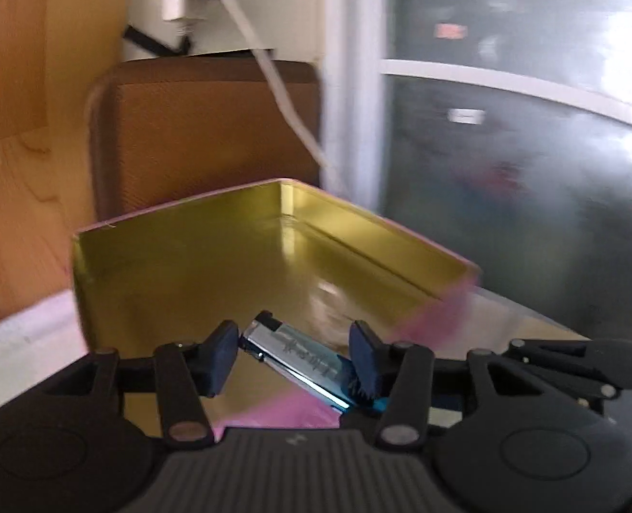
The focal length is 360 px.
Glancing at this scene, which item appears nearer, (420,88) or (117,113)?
(117,113)

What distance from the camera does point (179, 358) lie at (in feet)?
0.295

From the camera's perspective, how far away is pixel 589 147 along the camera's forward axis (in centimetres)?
32.0

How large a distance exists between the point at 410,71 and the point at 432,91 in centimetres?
4.6

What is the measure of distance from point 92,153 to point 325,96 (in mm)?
375

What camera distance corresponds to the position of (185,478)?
4.7cm

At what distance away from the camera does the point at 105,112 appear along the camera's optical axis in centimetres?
30.7

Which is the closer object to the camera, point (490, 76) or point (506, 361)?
point (506, 361)

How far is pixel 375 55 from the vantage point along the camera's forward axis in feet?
1.533

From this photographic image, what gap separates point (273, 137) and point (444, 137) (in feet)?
0.800

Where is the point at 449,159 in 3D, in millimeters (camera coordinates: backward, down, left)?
(-469, -135, -190)

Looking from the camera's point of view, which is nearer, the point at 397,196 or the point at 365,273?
the point at 365,273

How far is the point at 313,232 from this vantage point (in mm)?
489

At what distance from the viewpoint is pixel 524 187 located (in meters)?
0.405

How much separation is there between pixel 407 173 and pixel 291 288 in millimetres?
271

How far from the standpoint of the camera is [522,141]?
0.383 metres

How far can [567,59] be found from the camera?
0.970 feet

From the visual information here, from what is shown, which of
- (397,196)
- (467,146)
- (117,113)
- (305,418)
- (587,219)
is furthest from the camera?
(397,196)

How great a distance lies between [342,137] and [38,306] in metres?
0.503

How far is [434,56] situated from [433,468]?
50.0cm

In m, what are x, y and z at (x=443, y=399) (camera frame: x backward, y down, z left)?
(-0.094, 0.041, -0.038)

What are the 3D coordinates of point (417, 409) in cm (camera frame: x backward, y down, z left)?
(-7.0, 3.3, -2.2)

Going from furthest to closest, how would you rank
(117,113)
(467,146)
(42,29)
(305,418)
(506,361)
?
(467,146) → (117,113) → (42,29) → (305,418) → (506,361)
